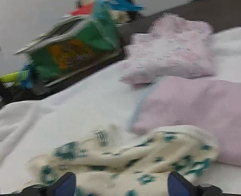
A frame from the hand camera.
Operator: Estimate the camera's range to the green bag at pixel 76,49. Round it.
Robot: 0.61 meters
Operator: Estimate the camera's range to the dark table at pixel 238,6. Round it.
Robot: 0.57 meters
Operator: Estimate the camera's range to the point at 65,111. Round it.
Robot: 0.47 meters
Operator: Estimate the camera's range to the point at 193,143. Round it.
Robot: 0.17 meters
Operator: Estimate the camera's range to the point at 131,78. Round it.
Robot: 0.38 meters
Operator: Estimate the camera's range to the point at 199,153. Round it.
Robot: 0.17 meters
